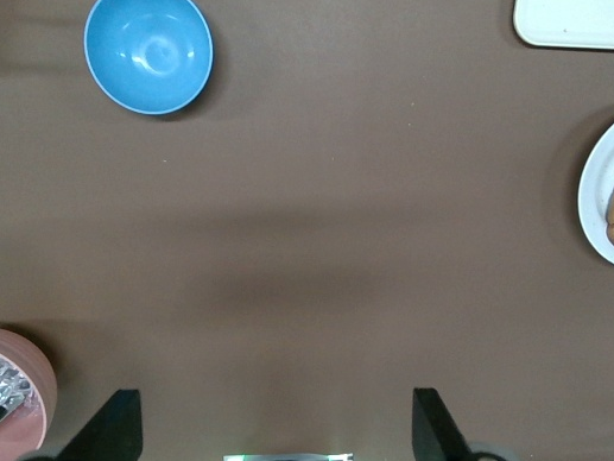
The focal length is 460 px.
the surface at (x=197, y=248) camera range:
0.60 meters
the surface at (x=120, y=292) z-depth:
0.61 meters
the surface at (x=173, y=303) range from camera:
0.62 meters
